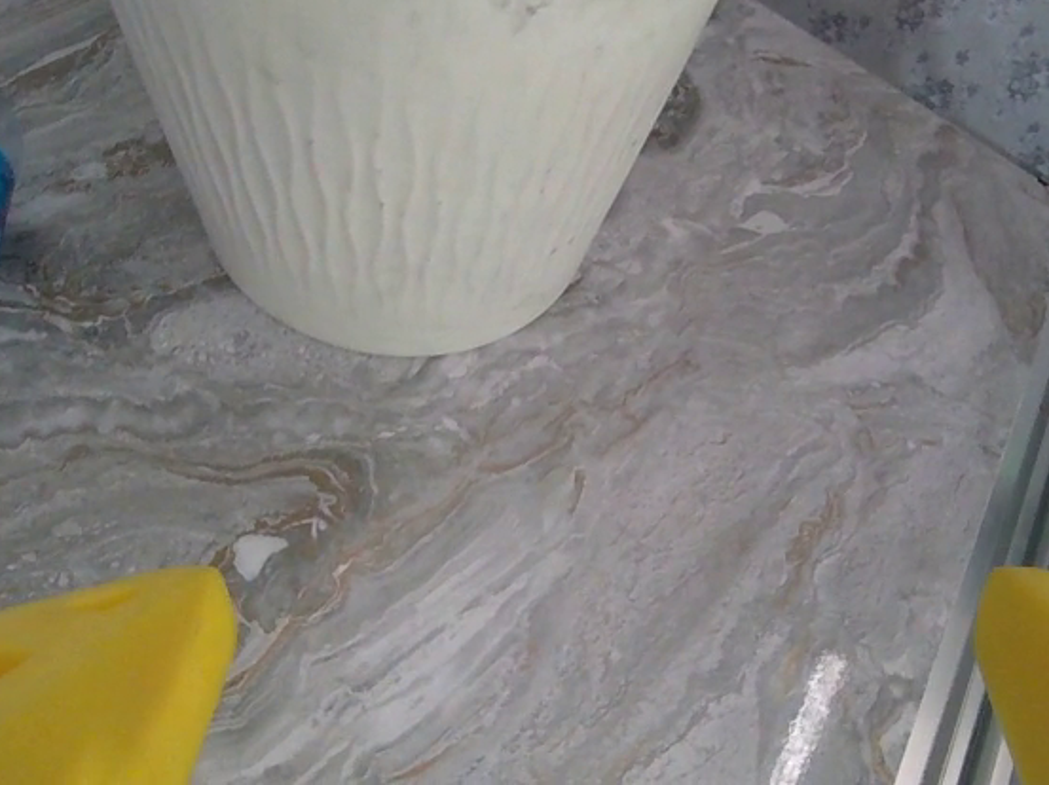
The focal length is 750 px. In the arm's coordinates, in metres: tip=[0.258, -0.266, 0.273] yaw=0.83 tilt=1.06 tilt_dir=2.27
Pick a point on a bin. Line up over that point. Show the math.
Bin: pixel (414, 141)
Where the gripper would land: (461, 763)
Offset right in the image ≈ -0.045 m
Offset up in the image ≈ 0.165 m
Image right, in the arm's axes = (cos(yaw), sin(yaw)) = (cos(0.83), sin(0.83)) = (0.675, 0.738)
Image up, in the arm's axes = (-sin(yaw), cos(yaw)) = (-0.738, 0.675)
Move = offset right * image right + offset up * image up = -0.045 * (0.675, 0.738) + 0.165 * (-0.738, 0.675) = (-0.152, 0.078) m
Goal = tip + move = (0.258, -0.266) + (-0.152, 0.078) = (0.106, -0.188) m
Distance to move = sqrt((-0.152)^2 + 0.078^2) = 0.171 m
Already lined up (within 0.02 m)? 0.171 >= 0.02, so no
